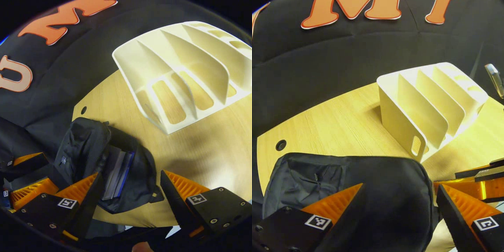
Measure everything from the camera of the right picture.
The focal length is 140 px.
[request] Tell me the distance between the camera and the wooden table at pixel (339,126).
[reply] 0.550 metres
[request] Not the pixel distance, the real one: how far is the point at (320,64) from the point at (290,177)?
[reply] 0.463 metres
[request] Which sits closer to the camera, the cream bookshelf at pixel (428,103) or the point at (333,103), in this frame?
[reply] the cream bookshelf at pixel (428,103)
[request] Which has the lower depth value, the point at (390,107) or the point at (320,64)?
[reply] the point at (390,107)
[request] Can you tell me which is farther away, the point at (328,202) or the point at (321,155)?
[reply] the point at (321,155)
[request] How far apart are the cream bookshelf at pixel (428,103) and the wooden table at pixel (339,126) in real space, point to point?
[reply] 0.348 metres
